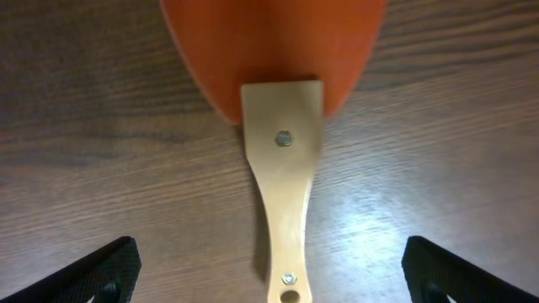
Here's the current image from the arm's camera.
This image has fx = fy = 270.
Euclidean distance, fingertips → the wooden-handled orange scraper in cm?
7.9 centimetres
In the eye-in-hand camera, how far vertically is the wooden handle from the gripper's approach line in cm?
up 4.0 centimetres
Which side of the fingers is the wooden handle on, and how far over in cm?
right 0.7 centimetres
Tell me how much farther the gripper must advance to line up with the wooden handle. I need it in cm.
4.3 centimetres
